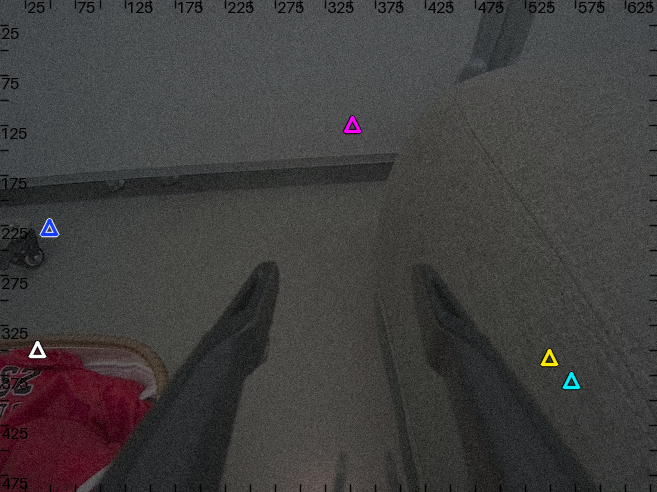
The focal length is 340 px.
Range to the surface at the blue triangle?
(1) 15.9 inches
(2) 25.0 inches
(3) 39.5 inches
(2)

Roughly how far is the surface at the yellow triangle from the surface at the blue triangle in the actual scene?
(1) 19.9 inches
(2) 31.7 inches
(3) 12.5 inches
(2)

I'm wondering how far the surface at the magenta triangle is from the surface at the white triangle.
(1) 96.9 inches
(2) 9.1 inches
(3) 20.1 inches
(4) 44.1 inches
(3)

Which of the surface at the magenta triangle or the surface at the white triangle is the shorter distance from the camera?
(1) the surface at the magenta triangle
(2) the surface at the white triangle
(2)

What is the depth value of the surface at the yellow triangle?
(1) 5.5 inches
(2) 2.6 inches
(1)

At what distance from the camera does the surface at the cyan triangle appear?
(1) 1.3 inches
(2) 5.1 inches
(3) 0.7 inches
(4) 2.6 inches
(2)

